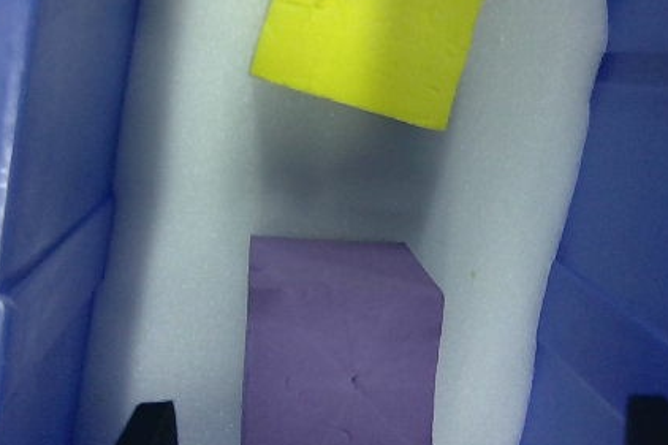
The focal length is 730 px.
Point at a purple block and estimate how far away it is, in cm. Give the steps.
Location: (345, 314)
Endpoints: (246, 357), (436, 366)
Size in pixels = sqrt((436 - 246)^2 + (366 - 357)^2) = 190 px
Actual size ≈ 5.6 cm
Distance = focal length * actual size / size in pixels = 730 * 5.6 / 190 = 21.5 cm
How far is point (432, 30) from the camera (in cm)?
20.5
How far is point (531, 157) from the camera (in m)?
0.273
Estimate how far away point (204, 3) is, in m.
0.252
